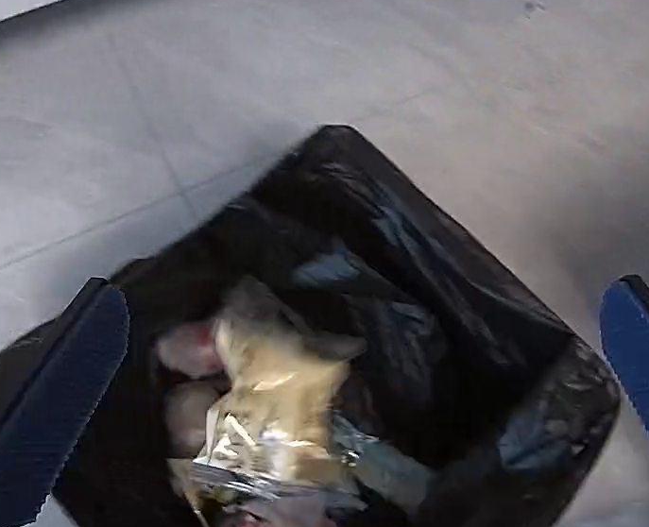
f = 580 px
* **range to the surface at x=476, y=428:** 51.8 cm
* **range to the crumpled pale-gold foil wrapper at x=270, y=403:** 48.6 cm
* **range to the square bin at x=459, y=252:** 41.8 cm
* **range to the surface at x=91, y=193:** 62.2 cm
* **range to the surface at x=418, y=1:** 82.7 cm
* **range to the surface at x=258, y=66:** 72.5 cm
